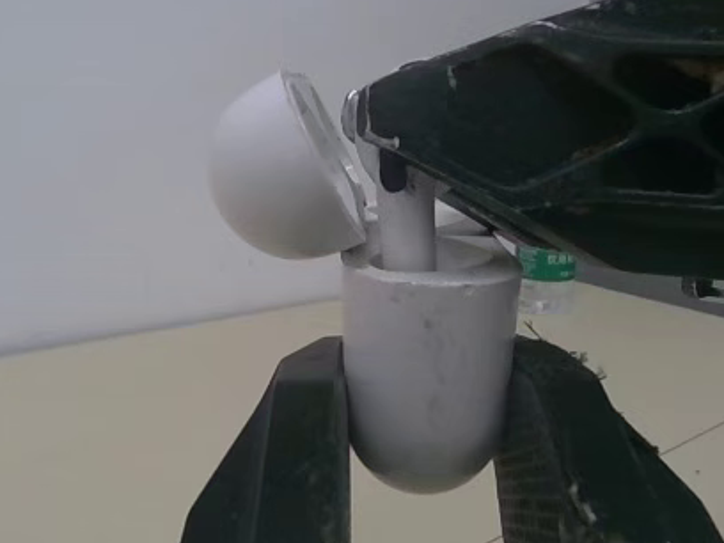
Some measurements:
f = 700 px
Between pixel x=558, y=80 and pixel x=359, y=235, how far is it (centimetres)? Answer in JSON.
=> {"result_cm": 2.6}
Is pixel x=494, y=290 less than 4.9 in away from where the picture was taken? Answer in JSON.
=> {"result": true}
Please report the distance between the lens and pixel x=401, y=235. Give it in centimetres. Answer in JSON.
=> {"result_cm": 7.7}
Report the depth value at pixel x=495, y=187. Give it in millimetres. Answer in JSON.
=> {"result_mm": 69}
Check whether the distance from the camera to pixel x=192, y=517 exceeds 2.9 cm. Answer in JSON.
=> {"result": true}
